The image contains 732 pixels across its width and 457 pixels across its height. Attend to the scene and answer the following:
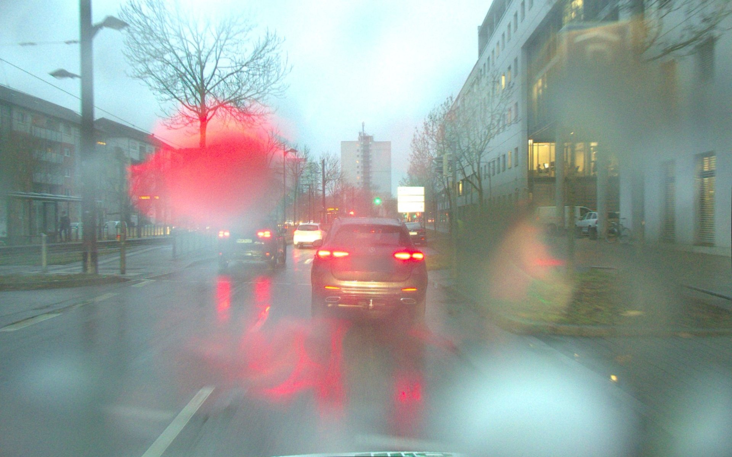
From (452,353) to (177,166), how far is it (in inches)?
1886

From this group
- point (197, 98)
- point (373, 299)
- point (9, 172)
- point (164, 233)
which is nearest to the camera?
point (373, 299)

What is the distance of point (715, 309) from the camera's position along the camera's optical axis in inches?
355

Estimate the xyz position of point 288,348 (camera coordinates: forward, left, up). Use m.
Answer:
(8.72, 1.19, -1.67)

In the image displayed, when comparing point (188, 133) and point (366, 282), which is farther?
point (188, 133)

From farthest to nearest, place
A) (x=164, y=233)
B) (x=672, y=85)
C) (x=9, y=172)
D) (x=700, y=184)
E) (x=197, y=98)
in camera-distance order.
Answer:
(x=9, y=172) → (x=164, y=233) → (x=197, y=98) → (x=672, y=85) → (x=700, y=184)

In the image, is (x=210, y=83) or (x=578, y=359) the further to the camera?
(x=210, y=83)

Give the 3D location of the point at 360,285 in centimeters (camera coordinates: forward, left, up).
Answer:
(895, 16, -85)

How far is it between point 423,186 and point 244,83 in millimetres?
41636

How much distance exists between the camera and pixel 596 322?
8808mm

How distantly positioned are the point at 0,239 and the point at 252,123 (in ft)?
47.3

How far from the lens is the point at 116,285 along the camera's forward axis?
47.0 ft

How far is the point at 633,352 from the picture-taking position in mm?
7400

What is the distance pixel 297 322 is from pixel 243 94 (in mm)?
22482

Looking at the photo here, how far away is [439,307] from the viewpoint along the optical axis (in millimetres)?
8951

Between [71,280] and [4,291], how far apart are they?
148cm

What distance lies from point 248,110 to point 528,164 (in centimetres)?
2879

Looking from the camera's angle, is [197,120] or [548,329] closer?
[548,329]

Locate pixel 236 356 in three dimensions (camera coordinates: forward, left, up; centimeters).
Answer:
(734, 161, -150)

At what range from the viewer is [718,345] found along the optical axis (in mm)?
7401

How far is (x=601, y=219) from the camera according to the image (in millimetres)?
35577

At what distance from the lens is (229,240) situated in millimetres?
18911

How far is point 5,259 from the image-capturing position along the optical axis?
2389 centimetres
